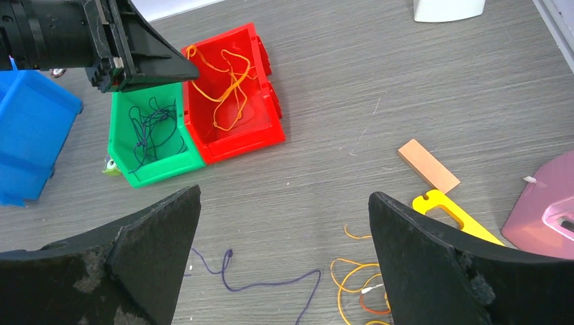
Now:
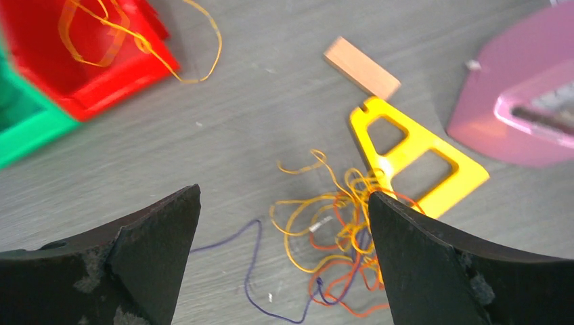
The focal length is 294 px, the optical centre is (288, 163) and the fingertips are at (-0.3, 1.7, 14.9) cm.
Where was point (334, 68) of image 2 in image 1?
[405, 161]
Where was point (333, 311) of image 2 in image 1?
out of view
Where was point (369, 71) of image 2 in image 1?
[433, 168]
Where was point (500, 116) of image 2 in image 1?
[548, 223]
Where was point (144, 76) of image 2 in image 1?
[259, 140]
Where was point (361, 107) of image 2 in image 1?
[423, 196]
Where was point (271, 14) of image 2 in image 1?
[360, 114]
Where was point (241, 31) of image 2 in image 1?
[335, 122]
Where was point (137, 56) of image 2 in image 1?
[260, 126]
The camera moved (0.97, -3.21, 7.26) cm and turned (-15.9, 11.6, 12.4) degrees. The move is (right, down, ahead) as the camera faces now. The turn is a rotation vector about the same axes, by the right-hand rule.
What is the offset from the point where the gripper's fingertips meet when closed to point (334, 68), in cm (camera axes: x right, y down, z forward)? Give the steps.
In image 1: (405, 161)
Lens distortion: small
Without the rotation = (405, 161) rotated by (15.9, -11.6, -12.4) degrees = (333, 61)
Disparity in y = 61 - 68 = -7 px, too small to triangulate
Depth by eye ≈ 29.9 cm
Right of the camera = (x - centre x) · depth / focal length = (334 - 288) · 29.9 / 294 = 4.7 cm
Down from the camera = (y - centre y) · depth / focal length = (68 - 163) · 29.9 / 294 = -9.7 cm
From the fingertips = (right, down, depth) - fingertips = (4.7, -9.7, 29.9) - (-0.3, 1.7, 14.9) = (5.0, -11.4, 15.0) cm
Would the fingertips close on that exact spot? no
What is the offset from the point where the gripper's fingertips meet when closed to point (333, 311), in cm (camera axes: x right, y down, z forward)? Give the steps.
In image 1: out of view, so can't triangulate
Depth by eye ≈ 28.6 cm
Right of the camera = (x - centre x) · depth / focal length = (333 - 288) · 28.6 / 294 = 4.4 cm
Down from the camera = (y - centre y) · depth / focal length = (311 - 163) · 28.6 / 294 = 14.4 cm
From the fingertips = (right, down, depth) - fingertips = (4.4, 14.4, 28.6) - (-0.3, 1.7, 14.9) = (4.7, 12.7, 13.7) cm
Would the fingertips close on that exact spot? no
